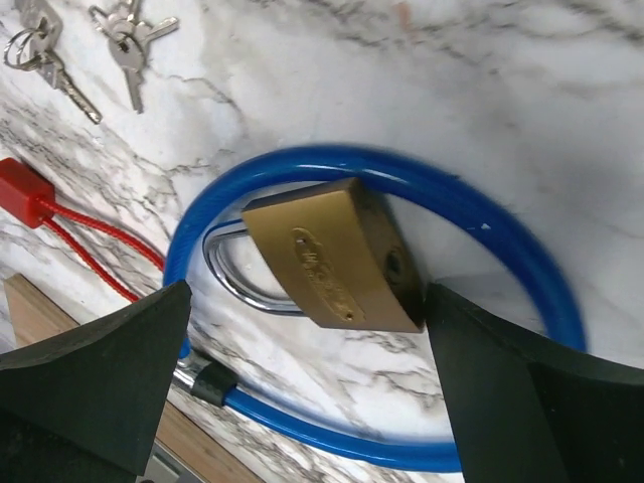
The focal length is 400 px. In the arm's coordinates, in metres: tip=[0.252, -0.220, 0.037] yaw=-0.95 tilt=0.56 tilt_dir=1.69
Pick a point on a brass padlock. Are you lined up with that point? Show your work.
Brass padlock: at (327, 238)
Going straight down, the gripper lands at: (311, 291)
Offset right in the picture ≈ 0.008 m
Offset up in the picture ≈ 0.026 m
Picture right, in the arm's axes = (cos(yaw), sin(yaw)) = (cos(-0.95), sin(-0.95)) = (0.582, -0.813)
Picture up, in the arm's axes = (-sin(yaw), cos(yaw)) = (0.813, 0.582)
Move = offset right × picture right + offset up × picture up = 0.008 × (0.582, -0.813) + 0.026 × (0.813, 0.582) = (0.026, 0.009) m
Target = tip + move = (0.252, -0.220) + (0.026, 0.009) = (0.278, -0.211) m
Distance to move = √(0.026² + 0.009²) = 0.028 m
Lined up (within 0.02 m)? 0.028 ≥ 0.02, so no
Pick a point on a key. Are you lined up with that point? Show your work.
Key: at (128, 54)
Going straight down, the gripper lands at: (311, 291)
Offset right in the picture ≈ -0.090 m
Offset up in the picture ≈ 0.074 m
Picture right, in the arm's axes = (cos(yaw), sin(yaw)) = (cos(-0.95), sin(-0.95)) = (0.582, -0.813)
Picture up, in the arm's axes = (-sin(yaw), cos(yaw)) = (0.813, 0.582)
Move = offset right × picture right + offset up × picture up = -0.090 × (0.582, -0.813) + 0.074 × (0.813, 0.582) = (0.008, 0.116) m
Target = tip + move = (0.252, -0.220) + (0.008, 0.116) = (0.260, -0.104) m
Distance to move = √(0.008² + 0.116²) = 0.116 m
Lined up (within 0.02 m)? 0.116 ≥ 0.02, so no
